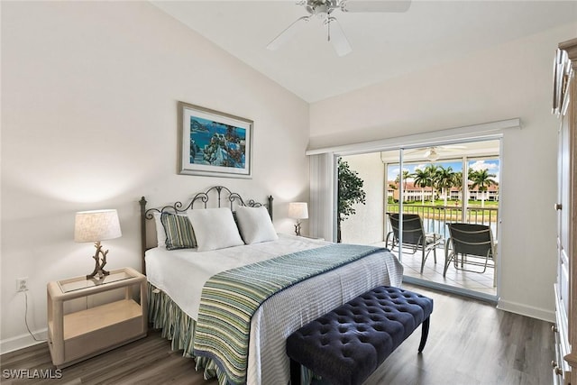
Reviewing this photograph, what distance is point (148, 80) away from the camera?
9.90 ft

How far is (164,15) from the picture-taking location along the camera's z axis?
10.3 feet

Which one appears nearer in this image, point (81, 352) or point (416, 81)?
point (81, 352)

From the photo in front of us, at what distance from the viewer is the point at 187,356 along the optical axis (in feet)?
7.00

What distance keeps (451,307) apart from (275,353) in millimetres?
2400

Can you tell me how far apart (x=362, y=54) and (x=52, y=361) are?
4.27 meters

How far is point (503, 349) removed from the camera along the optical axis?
225cm

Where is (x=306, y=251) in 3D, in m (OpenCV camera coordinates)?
(0.17, 0.58, 2.71)

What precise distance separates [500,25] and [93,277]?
181 inches

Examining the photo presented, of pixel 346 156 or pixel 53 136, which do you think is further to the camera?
pixel 346 156

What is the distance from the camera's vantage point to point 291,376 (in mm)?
1673

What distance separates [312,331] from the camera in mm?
1661

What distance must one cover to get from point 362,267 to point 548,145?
232cm

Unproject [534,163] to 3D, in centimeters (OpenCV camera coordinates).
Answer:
(257, -30, 286)

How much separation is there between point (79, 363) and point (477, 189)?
177 inches

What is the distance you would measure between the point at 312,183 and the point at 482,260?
8.89 feet

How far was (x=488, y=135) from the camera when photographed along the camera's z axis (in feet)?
10.4

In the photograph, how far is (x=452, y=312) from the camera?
293 centimetres

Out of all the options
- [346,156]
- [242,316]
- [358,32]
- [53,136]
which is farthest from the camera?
[346,156]

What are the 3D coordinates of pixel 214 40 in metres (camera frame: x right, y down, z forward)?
(-0.96, -1.97, 3.53)

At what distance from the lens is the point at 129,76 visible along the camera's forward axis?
2879mm

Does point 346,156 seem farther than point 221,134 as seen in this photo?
Yes

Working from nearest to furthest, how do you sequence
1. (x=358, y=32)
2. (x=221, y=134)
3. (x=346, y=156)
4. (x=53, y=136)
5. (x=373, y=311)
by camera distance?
(x=373, y=311) < (x=53, y=136) < (x=358, y=32) < (x=221, y=134) < (x=346, y=156)
